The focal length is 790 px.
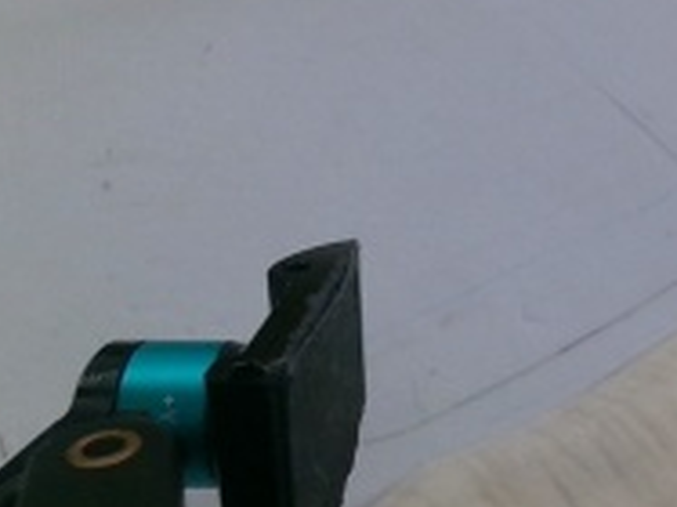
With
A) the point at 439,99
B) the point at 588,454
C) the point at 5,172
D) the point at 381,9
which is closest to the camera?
the point at 588,454

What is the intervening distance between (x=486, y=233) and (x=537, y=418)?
5.5 cm

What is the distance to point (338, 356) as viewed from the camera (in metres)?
0.091

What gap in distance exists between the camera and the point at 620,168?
0.728 ft

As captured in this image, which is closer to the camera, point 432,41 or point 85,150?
point 85,150

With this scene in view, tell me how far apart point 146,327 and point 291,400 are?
114 mm

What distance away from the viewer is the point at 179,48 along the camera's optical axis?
0.249 metres

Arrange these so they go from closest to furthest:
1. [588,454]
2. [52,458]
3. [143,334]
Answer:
[52,458] → [588,454] → [143,334]

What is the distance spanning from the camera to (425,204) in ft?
0.687

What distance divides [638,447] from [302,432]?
0.096m

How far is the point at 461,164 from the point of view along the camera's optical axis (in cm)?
22.0

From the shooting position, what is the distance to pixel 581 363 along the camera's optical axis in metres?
0.178

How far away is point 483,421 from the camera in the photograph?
16.8 cm

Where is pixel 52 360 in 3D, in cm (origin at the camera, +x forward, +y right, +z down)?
(17.7, -5.8, 2.2)

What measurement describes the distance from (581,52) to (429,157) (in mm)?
79

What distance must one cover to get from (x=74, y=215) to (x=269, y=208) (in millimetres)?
46

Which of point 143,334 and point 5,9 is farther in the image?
point 5,9

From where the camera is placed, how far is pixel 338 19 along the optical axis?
0.863ft

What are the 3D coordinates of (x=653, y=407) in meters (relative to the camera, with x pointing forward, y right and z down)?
(0.154, 0.065, 0.032)

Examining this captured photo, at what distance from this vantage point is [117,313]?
18.5 centimetres

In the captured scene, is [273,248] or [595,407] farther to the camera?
[273,248]

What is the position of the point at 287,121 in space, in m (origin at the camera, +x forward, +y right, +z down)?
(0.230, -0.013, -0.037)
